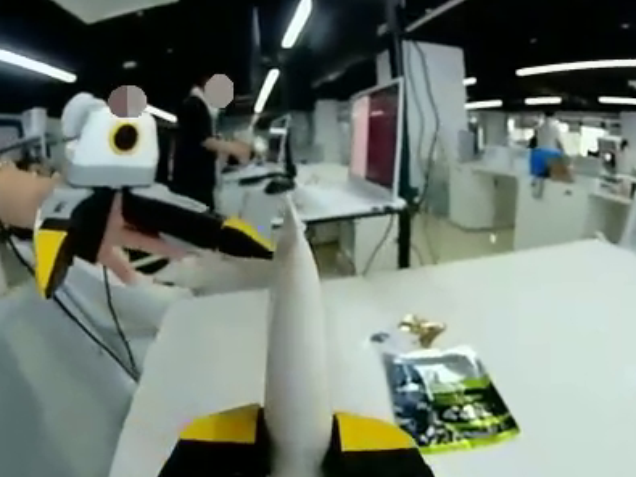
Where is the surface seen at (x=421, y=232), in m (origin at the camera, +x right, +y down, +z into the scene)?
(1.144, -0.068, 3.668)

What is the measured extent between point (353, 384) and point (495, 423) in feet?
0.53

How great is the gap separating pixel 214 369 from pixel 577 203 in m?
2.65

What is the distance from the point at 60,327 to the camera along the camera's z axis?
276 millimetres

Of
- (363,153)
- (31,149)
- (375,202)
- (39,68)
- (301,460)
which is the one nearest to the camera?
(301,460)

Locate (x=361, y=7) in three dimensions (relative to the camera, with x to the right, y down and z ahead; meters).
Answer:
(0.083, -0.422, 0.515)

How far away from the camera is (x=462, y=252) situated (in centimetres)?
302.7

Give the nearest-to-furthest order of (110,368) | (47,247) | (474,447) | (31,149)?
(47,247) < (474,447) < (110,368) < (31,149)

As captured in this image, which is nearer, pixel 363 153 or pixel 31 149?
pixel 363 153

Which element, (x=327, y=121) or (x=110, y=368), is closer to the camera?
(x=110, y=368)

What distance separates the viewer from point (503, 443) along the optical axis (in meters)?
0.24

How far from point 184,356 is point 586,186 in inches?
110.19

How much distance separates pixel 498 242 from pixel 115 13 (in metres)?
4.43

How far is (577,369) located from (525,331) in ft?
0.36

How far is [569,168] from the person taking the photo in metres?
2.21

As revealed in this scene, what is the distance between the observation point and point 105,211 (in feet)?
0.78

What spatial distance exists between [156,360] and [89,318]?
32.6cm

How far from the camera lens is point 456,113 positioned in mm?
4226

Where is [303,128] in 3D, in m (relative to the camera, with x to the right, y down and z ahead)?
(-0.205, -1.651, 4.914)

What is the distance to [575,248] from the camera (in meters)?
0.74

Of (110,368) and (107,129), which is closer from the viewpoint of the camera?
(107,129)

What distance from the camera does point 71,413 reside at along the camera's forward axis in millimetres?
240

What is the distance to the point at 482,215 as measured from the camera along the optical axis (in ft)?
11.78
